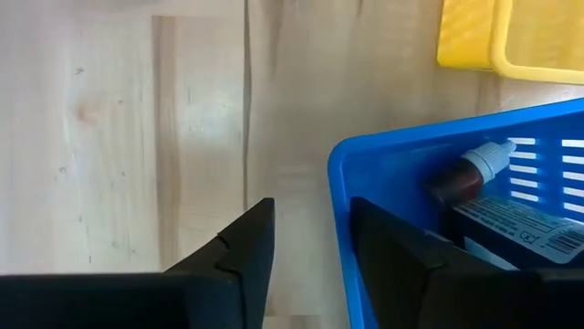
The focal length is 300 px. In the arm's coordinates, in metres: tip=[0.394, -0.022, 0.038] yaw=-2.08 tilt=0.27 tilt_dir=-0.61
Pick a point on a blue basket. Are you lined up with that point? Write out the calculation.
Blue basket: pixel (381, 163)
Where the gripper would land: (307, 191)
Offset right in the image ≈ 0.037 m
Offset up in the image ≈ 0.015 m
Image right, in the arm's axes = (cos(yaw), sin(yaw)) = (cos(-2.08), sin(-2.08)) = (-0.487, -0.873)
Image up, in the arm's axes = (-sin(yaw), cos(yaw)) = (0.873, -0.487)
Move = offset right * image right + offset up * image up = 0.037 * (-0.487, -0.873) + 0.015 * (0.873, -0.487) = (-0.005, -0.040) m
Goal = tip + move = (0.394, -0.022) + (-0.005, -0.040) = (0.389, -0.062) m
Distance to move = sqrt((-0.005)^2 + (-0.040)^2) = 0.040 m
Lined up (within 0.02 m)? 0.040 >= 0.02, so no
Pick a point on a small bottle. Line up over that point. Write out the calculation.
Small bottle: pixel (454, 186)
Where the gripper would land: (307, 191)
Offset right in the image ≈ 0.068 m
Offset up in the image ≈ 0.005 m
Image right, in the arm's axes = (cos(yaw), sin(yaw)) = (cos(-2.08), sin(-2.08)) = (-0.487, -0.873)
Image up, in the arm's axes = (-sin(yaw), cos(yaw)) = (0.873, -0.487)
Move = offset right * image right + offset up * image up = 0.068 * (-0.487, -0.873) + 0.005 * (0.873, -0.487) = (-0.029, -0.062) m
Goal = tip + move = (0.394, -0.022) + (-0.029, -0.062) = (0.365, -0.084) m
Distance to move = sqrt((-0.029)^2 + (-0.062)^2) = 0.068 m
Already lined up (within 0.02 m)? 0.068 >= 0.02, so no
